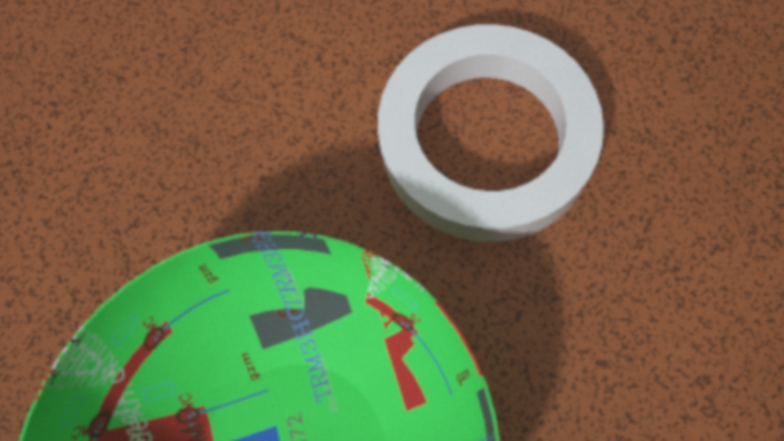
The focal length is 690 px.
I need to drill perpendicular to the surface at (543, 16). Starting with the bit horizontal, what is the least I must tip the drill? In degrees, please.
90
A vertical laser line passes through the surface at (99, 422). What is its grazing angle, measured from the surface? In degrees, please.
34
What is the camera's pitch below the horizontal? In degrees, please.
72
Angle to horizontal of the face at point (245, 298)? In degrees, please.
49
